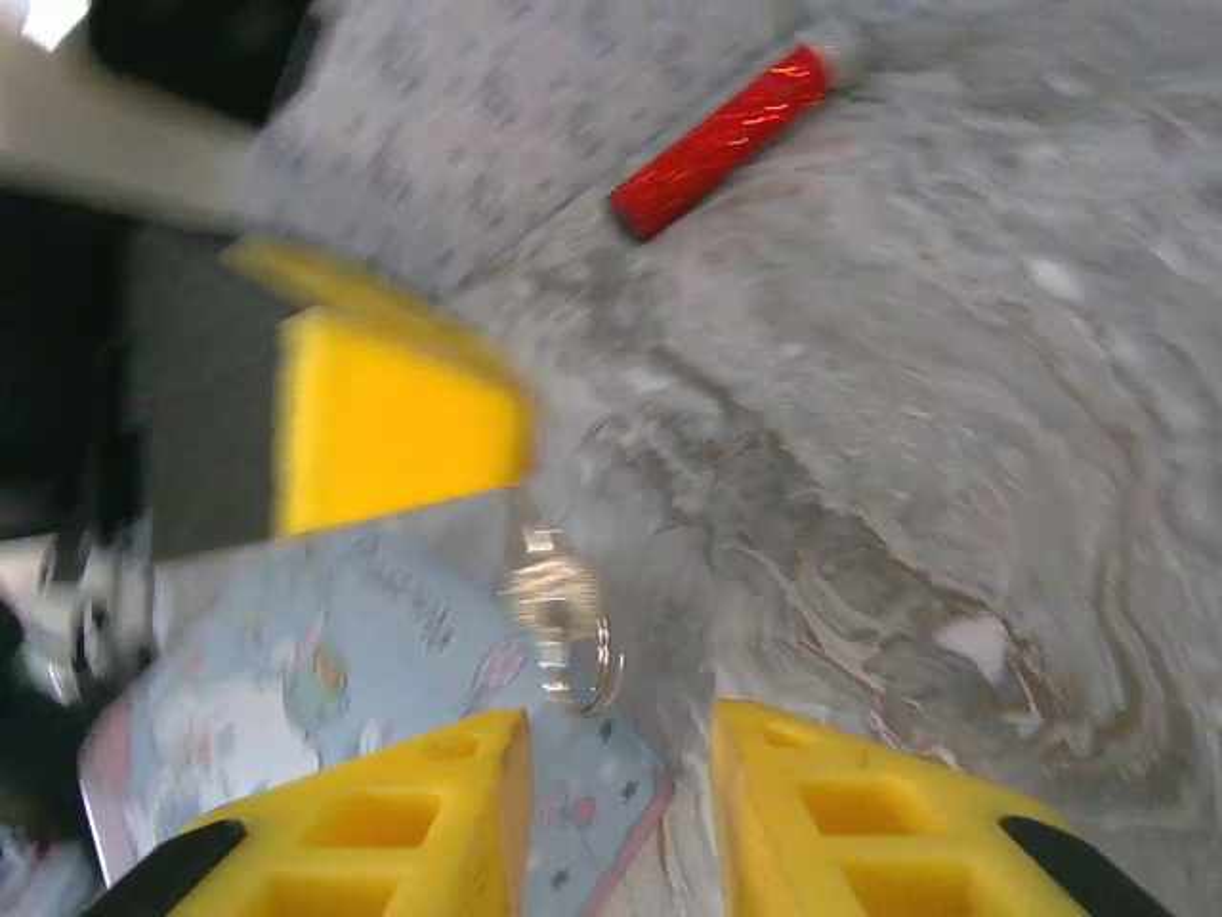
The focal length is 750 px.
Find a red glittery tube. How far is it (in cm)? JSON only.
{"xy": [732, 134], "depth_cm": 51.5}
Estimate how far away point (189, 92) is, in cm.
14.1
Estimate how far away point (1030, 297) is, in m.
0.31
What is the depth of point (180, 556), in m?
0.12
